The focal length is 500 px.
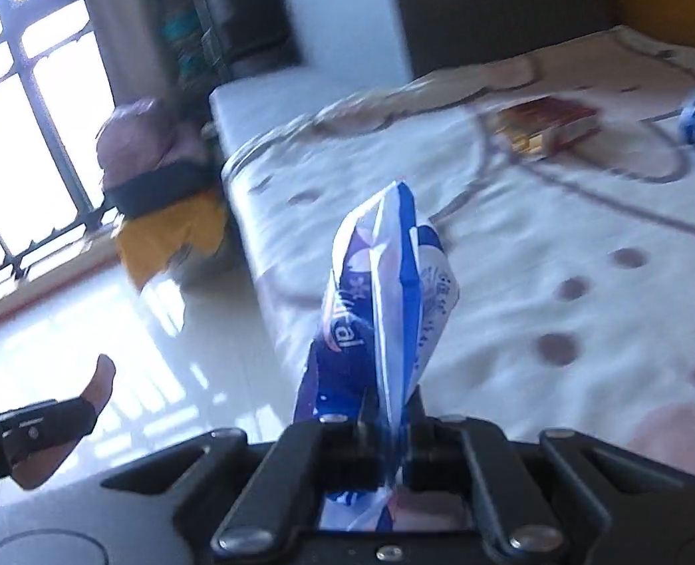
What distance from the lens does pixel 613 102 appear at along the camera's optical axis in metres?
0.43

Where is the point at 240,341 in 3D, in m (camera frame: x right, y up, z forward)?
(-0.277, -0.150, 1.253)

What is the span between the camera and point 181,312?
1.46m

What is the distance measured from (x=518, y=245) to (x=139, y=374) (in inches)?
48.21

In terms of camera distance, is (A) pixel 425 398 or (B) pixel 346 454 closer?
(B) pixel 346 454

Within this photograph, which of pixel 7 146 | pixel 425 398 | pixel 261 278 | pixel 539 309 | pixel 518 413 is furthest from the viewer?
pixel 7 146

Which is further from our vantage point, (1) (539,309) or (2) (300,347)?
(2) (300,347)

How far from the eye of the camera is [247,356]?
1.19 metres

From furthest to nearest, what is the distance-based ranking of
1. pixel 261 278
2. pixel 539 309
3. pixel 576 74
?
1. pixel 576 74
2. pixel 261 278
3. pixel 539 309

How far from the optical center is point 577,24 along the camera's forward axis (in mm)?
577

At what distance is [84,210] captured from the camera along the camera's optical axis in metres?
1.92

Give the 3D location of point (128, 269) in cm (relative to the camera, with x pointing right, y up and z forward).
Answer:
(-66.5, 3.8, 139.6)

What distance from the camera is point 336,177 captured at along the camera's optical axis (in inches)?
17.24

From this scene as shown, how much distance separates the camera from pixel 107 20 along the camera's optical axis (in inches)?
57.37

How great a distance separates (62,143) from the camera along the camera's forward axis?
174.5cm

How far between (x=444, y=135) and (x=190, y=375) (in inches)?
38.07

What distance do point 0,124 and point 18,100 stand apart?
4.94 inches

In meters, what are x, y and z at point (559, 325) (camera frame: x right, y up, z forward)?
(0.102, -0.021, 0.223)

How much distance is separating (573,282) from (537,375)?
0.07 metres

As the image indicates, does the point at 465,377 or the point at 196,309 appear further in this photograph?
the point at 196,309

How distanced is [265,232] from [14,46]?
6.251 ft

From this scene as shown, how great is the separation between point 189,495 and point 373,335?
2.51 inches

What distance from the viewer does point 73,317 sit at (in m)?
1.67
